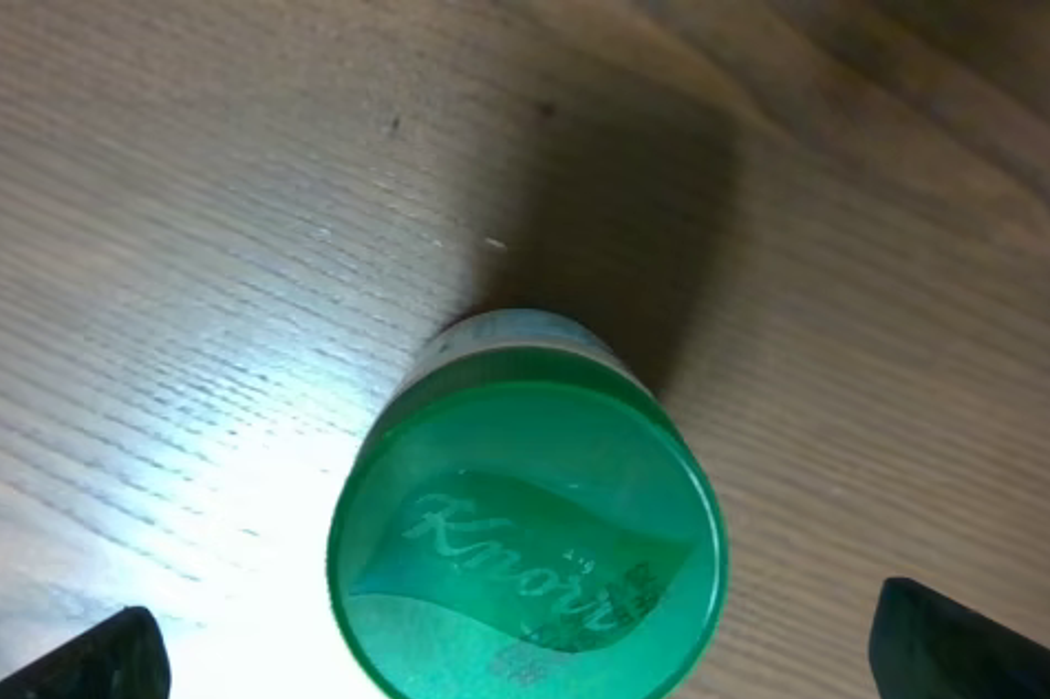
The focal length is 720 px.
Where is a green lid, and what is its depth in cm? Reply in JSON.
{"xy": [530, 554], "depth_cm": 11.3}
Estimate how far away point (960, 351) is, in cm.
19.1
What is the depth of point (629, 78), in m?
0.18
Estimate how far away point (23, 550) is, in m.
0.21
